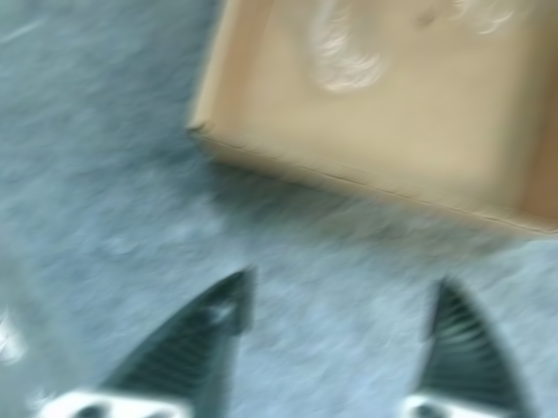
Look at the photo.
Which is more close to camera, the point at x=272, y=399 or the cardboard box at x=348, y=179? cardboard box at x=348, y=179
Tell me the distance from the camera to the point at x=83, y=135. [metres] 0.186
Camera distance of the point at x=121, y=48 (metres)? 0.191
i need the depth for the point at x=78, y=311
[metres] 0.177
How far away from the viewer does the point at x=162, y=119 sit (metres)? 0.187
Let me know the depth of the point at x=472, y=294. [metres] 0.176
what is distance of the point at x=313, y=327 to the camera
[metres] 0.175
